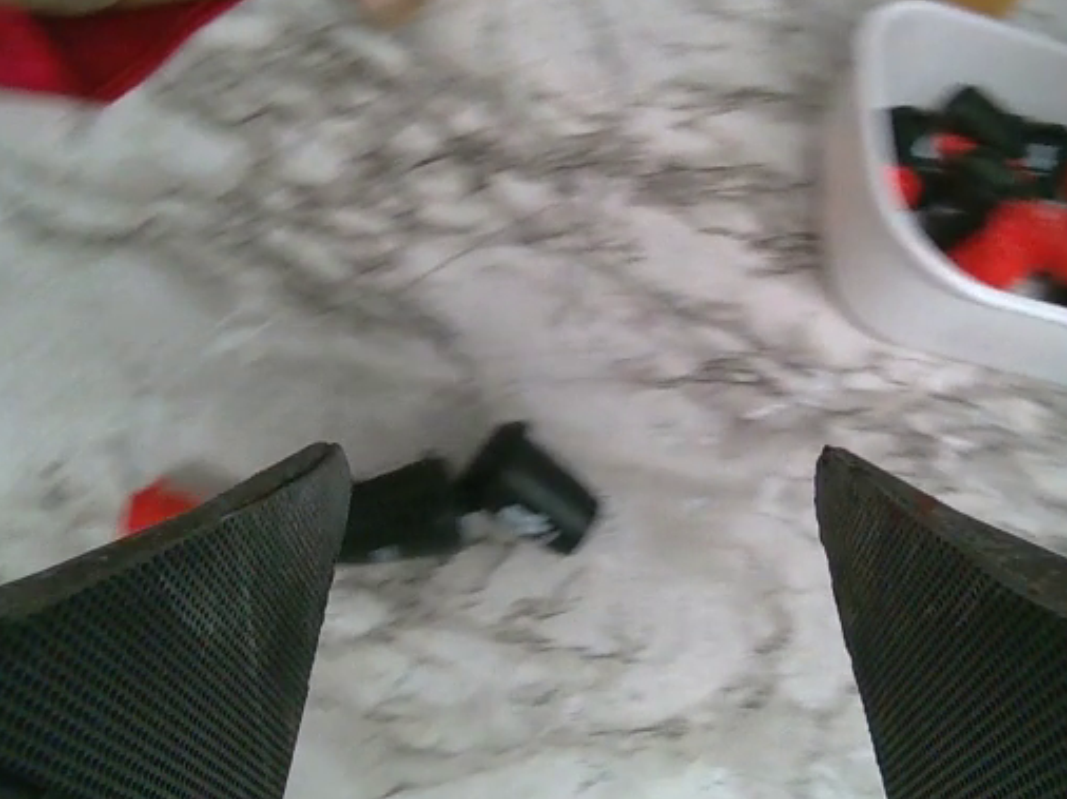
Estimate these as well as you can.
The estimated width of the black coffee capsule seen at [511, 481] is 1in.
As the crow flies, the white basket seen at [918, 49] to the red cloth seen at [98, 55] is 14in.
